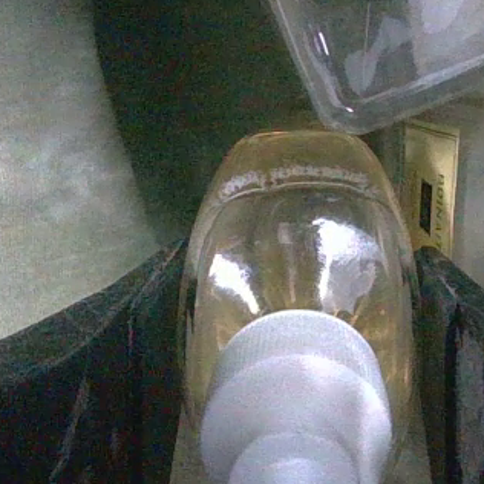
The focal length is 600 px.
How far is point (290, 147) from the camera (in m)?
0.13
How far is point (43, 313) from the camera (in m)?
0.18
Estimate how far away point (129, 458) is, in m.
0.09
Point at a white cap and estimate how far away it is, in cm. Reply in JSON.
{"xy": [297, 412], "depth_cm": 9.0}
